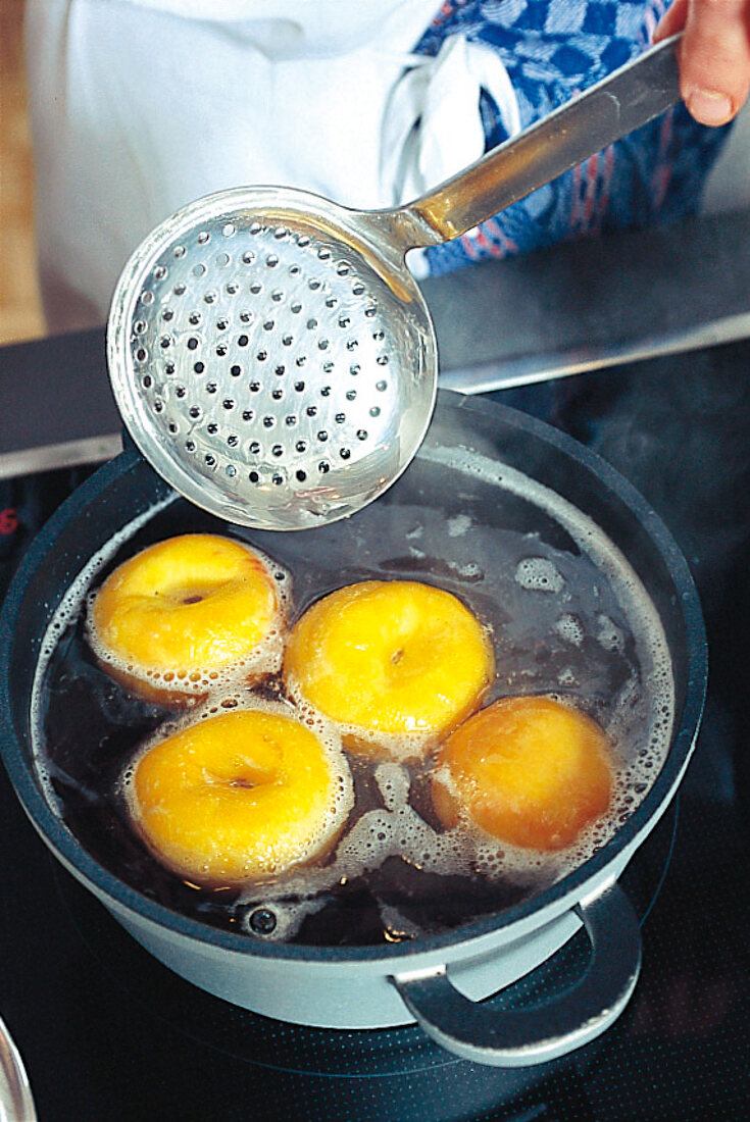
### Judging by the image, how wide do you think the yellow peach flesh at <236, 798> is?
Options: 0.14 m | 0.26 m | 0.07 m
0.07 m

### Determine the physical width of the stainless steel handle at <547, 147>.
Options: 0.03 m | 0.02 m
0.02 m

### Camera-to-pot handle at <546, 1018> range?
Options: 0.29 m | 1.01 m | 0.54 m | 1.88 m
0.54 m

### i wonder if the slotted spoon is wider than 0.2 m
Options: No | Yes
No

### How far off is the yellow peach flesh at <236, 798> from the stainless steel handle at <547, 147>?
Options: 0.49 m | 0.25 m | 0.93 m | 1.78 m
0.25 m

